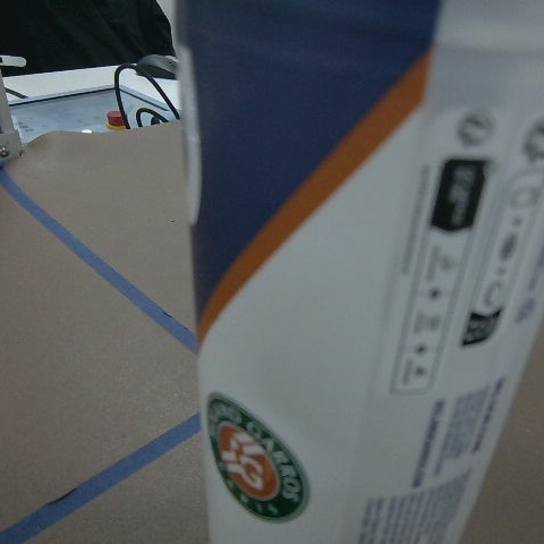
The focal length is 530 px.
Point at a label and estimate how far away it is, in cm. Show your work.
Position in the image: (261, 473)
Opposite edges: (207, 406), (295, 516)
Apparent span = √((295 - 207)² + (516 - 406)²) = 141 px
Real span ≈ 2.8 cm
Distance = focal length · real span / apparent span = 530 · 2.8 / 141 = 10.5 cm
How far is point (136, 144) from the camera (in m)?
0.549
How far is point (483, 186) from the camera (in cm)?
7.0
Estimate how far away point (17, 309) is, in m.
0.317
